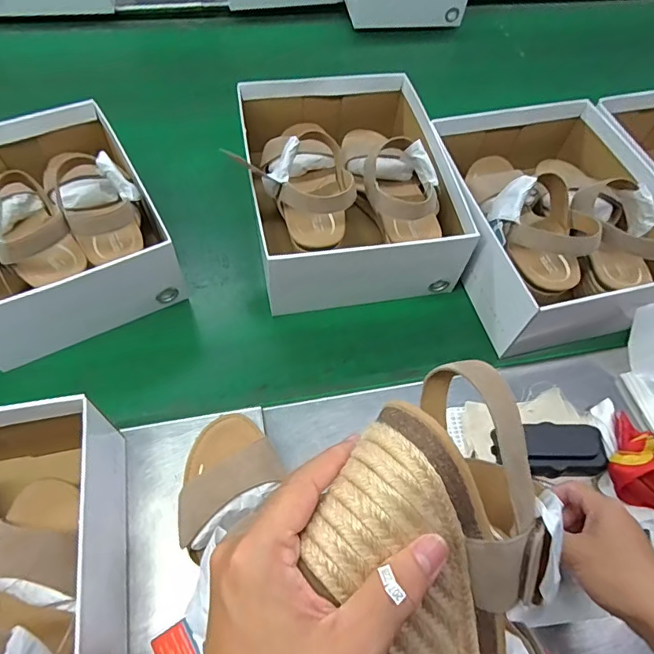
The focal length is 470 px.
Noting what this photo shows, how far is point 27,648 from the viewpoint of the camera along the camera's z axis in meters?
0.30

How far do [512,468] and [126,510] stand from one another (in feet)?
1.19

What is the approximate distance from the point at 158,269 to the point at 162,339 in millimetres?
86

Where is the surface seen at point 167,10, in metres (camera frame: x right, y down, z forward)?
(-0.303, -0.602, 0.897)

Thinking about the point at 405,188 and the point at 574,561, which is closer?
the point at 574,561

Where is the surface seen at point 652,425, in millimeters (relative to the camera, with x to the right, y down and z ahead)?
(352, 106, 509)

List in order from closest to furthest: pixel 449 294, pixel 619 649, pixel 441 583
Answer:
pixel 441 583 < pixel 619 649 < pixel 449 294

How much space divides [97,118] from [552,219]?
0.58 meters

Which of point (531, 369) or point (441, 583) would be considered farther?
point (531, 369)

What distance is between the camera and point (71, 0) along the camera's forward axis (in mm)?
848

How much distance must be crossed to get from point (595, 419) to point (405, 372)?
0.669ft

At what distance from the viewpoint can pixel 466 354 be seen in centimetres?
55.4

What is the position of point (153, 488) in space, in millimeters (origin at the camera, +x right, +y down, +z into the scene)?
(-168, 156, 456)

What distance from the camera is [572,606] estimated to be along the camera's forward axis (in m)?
0.42

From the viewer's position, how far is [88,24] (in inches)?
34.90

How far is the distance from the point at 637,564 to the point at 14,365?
588mm

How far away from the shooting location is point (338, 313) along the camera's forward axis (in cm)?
59.3

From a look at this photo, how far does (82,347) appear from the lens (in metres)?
0.54

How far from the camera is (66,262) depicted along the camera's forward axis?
1.619 ft

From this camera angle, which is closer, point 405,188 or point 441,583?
point 441,583

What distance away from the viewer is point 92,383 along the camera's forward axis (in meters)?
0.51

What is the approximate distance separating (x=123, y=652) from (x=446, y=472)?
1.111ft

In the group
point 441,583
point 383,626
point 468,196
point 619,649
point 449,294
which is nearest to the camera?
point 383,626
